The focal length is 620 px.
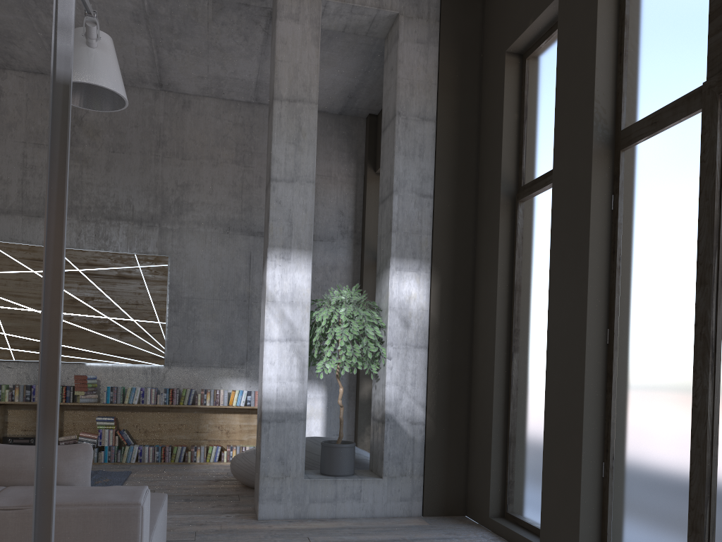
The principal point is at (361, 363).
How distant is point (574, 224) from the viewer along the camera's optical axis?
4.37 metres

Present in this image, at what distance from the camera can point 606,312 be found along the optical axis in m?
4.22

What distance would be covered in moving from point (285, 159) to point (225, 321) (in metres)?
3.65

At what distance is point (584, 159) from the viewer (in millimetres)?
4273

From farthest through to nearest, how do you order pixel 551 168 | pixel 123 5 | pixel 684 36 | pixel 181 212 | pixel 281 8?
pixel 181 212
pixel 123 5
pixel 281 8
pixel 551 168
pixel 684 36

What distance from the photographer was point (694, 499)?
3.39 m

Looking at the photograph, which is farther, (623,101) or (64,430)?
(64,430)

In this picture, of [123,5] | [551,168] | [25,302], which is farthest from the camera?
[25,302]

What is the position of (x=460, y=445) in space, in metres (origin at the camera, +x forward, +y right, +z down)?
(5.98, 0.96, 0.79)

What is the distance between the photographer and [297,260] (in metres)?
5.60

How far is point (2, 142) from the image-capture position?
8.09 meters

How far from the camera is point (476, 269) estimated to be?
5953 millimetres

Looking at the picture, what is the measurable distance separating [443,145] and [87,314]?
5.25 m

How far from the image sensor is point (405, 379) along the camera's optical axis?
5.85m

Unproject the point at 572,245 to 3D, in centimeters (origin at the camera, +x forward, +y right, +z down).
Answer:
(438, 150, -84)

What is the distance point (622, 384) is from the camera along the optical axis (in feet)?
13.5

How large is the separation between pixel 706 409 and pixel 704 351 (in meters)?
0.32

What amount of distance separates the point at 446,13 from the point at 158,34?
3.37m

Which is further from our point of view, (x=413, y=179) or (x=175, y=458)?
(x=175, y=458)

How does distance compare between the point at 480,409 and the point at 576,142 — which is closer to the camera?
the point at 576,142

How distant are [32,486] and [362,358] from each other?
358 cm

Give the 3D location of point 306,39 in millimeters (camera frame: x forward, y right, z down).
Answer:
(5612, -496, -2948)

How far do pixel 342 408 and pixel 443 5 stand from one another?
157 inches
